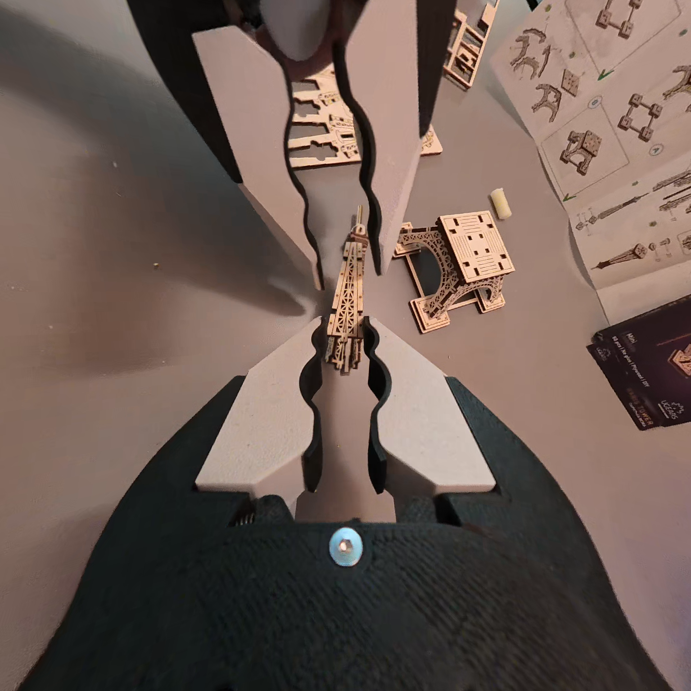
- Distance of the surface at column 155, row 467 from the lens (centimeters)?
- around 6.6 centimeters
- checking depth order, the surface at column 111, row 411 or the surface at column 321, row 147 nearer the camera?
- the surface at column 111, row 411
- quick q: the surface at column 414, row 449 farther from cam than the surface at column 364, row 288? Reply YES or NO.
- NO
